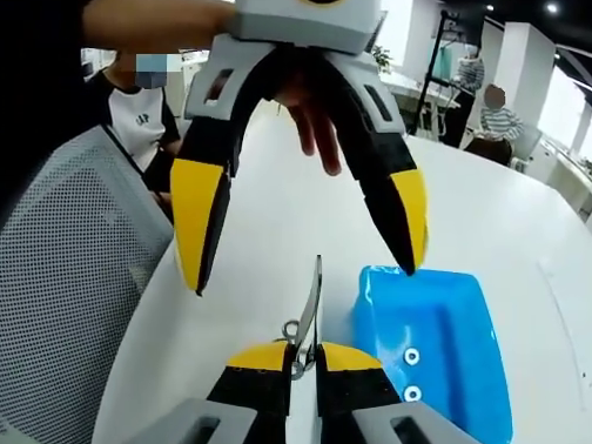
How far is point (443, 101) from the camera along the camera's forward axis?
1.638m

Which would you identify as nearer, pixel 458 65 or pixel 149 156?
pixel 149 156

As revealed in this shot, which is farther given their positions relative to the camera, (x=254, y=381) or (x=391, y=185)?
(x=391, y=185)

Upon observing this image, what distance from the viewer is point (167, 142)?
0.773 meters

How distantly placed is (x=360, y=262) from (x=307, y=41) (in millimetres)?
222

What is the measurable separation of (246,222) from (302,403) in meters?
0.212

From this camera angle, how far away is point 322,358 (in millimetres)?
93

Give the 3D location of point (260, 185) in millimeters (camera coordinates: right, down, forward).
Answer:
(-54, -55, 366)

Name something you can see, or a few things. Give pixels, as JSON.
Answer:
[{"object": "tweezers", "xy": [308, 310]}]

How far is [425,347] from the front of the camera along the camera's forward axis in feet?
0.610

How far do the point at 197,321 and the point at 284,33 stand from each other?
22.6 cm

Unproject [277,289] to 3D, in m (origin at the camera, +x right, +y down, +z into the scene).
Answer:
(-0.018, 0.065, 0.233)

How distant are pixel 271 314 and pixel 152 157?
702 mm

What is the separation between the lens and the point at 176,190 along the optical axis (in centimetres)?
8.7

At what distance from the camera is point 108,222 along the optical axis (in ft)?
0.676

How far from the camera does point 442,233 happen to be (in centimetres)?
31.4

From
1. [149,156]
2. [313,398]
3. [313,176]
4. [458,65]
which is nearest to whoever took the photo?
[313,398]

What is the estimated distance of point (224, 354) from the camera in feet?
0.586
